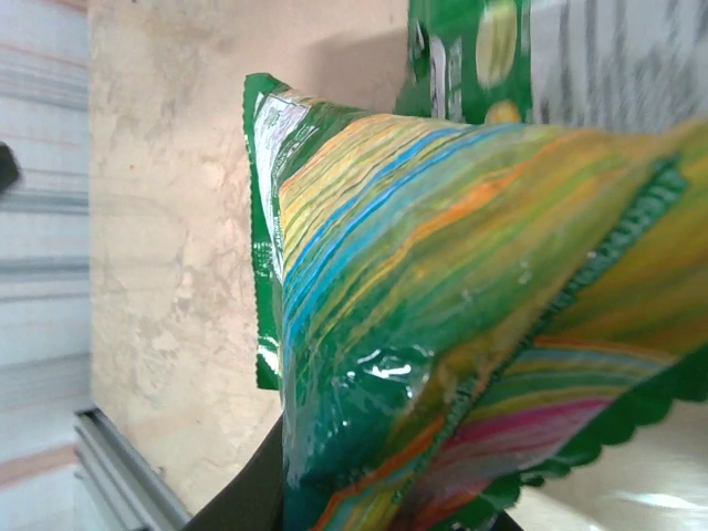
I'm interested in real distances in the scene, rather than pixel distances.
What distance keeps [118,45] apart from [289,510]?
1.370 feet

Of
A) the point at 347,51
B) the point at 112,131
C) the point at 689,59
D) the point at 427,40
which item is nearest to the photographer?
the point at 689,59

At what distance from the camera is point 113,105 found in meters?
0.380

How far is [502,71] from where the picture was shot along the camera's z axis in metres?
0.102

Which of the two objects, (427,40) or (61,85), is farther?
(61,85)

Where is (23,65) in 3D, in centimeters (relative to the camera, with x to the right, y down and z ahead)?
(-33.7, -20.3, 44.5)

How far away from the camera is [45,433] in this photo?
1.641 feet

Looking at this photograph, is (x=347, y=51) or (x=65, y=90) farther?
(x=65, y=90)

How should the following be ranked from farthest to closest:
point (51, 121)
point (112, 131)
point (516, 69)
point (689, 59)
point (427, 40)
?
point (51, 121) → point (112, 131) → point (427, 40) → point (516, 69) → point (689, 59)

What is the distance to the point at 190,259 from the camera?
0.281 m

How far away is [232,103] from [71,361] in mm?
430

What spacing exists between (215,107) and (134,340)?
216mm

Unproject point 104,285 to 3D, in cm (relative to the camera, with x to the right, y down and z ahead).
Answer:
(-23.7, 2.2, 41.5)

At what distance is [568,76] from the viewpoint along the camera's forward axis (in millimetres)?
90

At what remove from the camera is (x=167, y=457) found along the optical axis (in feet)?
1.056

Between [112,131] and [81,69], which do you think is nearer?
[112,131]

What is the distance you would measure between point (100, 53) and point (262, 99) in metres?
0.354

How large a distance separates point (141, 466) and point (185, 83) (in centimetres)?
34.1

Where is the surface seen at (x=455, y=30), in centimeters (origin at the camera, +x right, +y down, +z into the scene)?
(2.7, -6.1, 11.3)

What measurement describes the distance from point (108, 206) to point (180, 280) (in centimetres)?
16.3

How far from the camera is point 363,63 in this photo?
0.554 ft

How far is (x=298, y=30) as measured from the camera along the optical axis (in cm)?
19.6

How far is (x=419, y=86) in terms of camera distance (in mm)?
135
